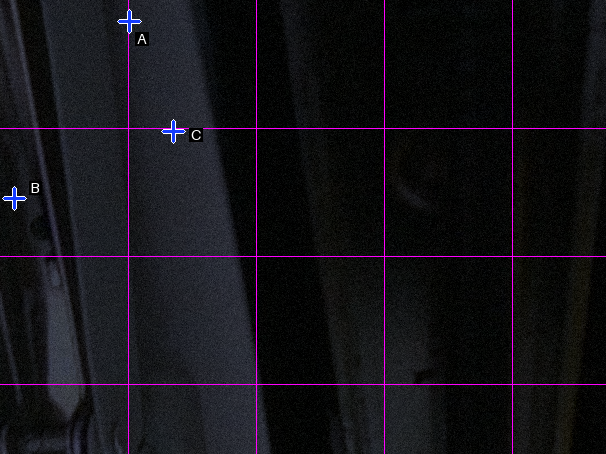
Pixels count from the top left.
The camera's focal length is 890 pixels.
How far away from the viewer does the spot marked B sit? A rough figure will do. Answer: ~145 millimeters
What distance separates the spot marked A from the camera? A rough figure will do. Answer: ~168 millimeters
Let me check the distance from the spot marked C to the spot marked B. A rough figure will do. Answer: ~33 millimeters
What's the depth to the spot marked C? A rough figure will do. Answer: ~167 millimeters
